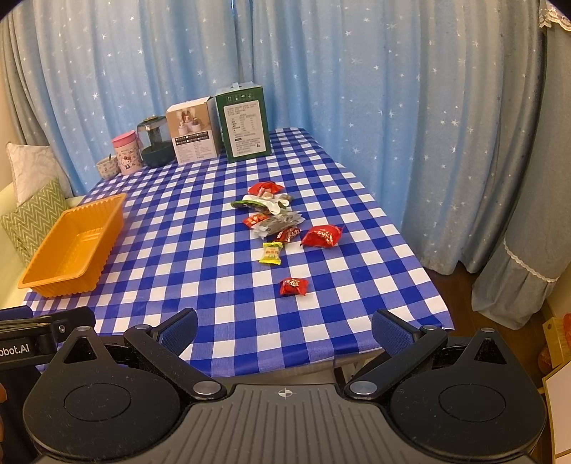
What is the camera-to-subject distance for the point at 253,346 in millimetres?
296

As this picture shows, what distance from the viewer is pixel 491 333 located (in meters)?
0.07

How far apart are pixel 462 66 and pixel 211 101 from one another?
0.90 m

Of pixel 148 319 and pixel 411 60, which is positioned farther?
pixel 411 60

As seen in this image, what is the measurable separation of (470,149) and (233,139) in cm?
91.2

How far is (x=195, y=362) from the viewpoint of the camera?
0.28 metres

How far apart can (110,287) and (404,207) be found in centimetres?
121.4

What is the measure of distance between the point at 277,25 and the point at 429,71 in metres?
0.57

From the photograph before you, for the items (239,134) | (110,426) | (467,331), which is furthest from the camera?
(467,331)

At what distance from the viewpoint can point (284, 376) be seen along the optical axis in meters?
0.27

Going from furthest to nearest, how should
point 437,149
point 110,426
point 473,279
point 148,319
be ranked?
1. point 473,279
2. point 437,149
3. point 148,319
4. point 110,426

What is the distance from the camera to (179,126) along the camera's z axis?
69.7 cm

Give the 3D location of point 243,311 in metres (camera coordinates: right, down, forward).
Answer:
(-0.053, 0.084, 0.342)

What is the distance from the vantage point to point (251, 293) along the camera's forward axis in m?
0.36

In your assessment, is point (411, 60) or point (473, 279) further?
point (473, 279)

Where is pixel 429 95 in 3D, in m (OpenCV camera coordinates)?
(0.548, -0.573, 0.779)

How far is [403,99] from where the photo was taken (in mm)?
849

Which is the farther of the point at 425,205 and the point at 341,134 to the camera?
the point at 425,205

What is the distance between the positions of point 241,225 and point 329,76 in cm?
70.7

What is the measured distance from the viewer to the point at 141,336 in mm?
78

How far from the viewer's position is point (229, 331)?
1.051 ft

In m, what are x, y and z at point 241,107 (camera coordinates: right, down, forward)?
(-0.112, -0.363, 0.623)

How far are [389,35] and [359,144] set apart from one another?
472 mm
